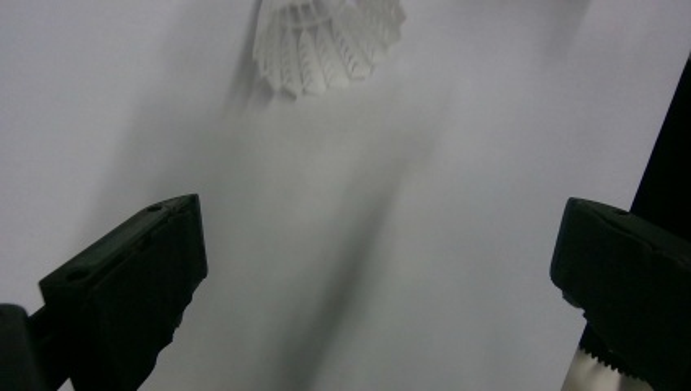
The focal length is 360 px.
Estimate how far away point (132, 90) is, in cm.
17.0
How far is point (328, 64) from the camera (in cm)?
17.8
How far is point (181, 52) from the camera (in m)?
0.172
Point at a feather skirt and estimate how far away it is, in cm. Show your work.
Position in the image: (326, 38)
Opposite edges: (251, 49), (388, 49)
Apparent span = 388 − 251 = 137 px
Physical span ≈ 6.9 cm
Depth = focal length × physical span / apparent span = 360 × 6.9 / 137 = 18.1 cm
